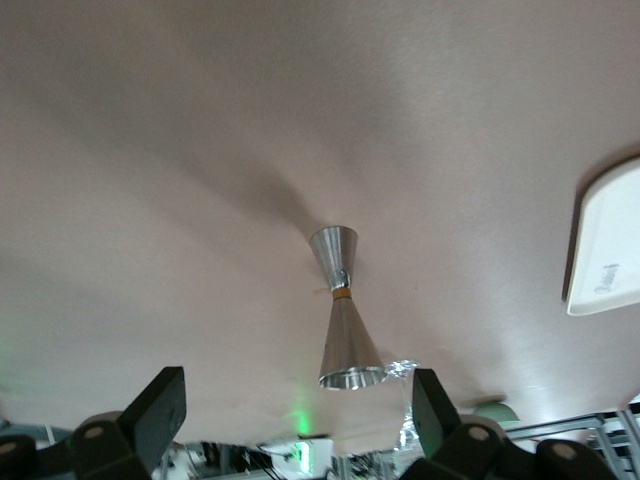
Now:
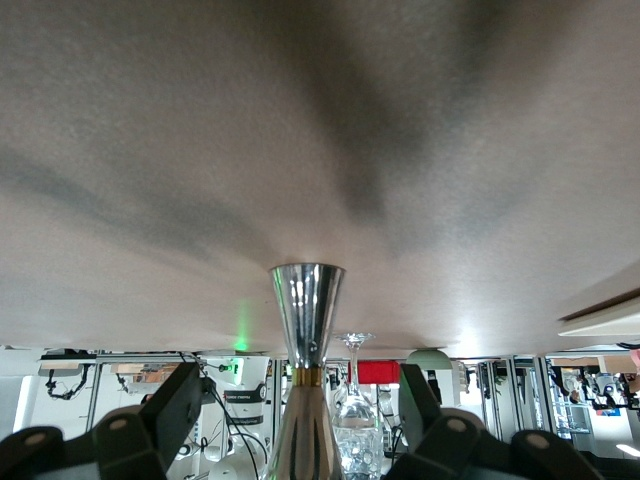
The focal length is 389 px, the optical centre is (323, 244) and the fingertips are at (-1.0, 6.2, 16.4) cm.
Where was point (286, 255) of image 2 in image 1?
[317, 219]
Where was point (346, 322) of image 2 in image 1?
[381, 337]
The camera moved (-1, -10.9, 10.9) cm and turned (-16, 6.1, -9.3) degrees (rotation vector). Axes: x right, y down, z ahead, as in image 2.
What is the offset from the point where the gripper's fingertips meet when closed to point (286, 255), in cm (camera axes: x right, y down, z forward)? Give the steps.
In image 1: (317, 219)
Lens distortion: small
Without the rotation = (317, 219) rotated by (16, -6.1, 9.3) degrees = (287, 100)
Parallax in y = 100 − 255 = -155 px
Pixels from centre = 100 − 244 = -144 px
Depth = (focal length × move down − pixels from centre × move ahead) ÷ parallax = (389 × (-10.9) − (-144) × 10.9) ÷ (-155) = (-4240.1 − (-1569.6)) ÷ (-155) = -2670.5 ÷ (-155) = 17.2 cm
Right of the camera = (x − centre x) × depth ÷ focal length = (286 − 323) × 17.2 ÷ 389 = -1.6 cm
Down from the camera = (y − centre y) × depth ÷ focal length = (255 − 244) × 17.2 ÷ 389 = 0.5 cm
Offset = (right, down, depth) − fingertips = (-1.6, 0.5, 17.2) − (-1.0, 6.2, 16.4) = (-0.6, -5.7, 0.8) cm
If I closed now, would that point be between the fingertips? no
